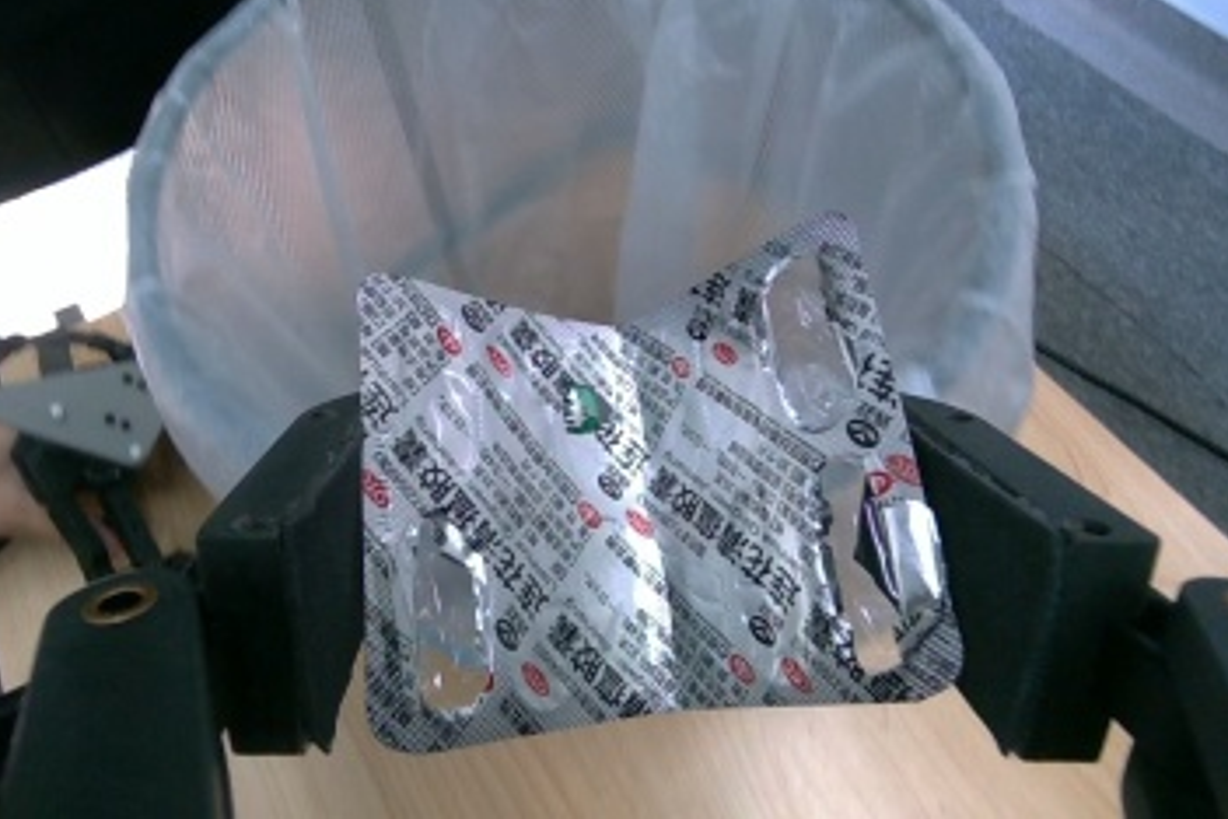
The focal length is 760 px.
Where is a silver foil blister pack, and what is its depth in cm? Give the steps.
Pixel: (652, 533)
Edges: (365, 513), (911, 454)
Span in the image = sqrt((911 - 365)^2 + (513 - 454)^2) = 549 px
Real span: about 6.0 cm
Distance from the camera = focal length * real span / span in the image = 760 * 6.0 / 549 = 8.3 cm
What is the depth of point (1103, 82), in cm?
138.8
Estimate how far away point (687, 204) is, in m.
0.32
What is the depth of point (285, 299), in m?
0.27
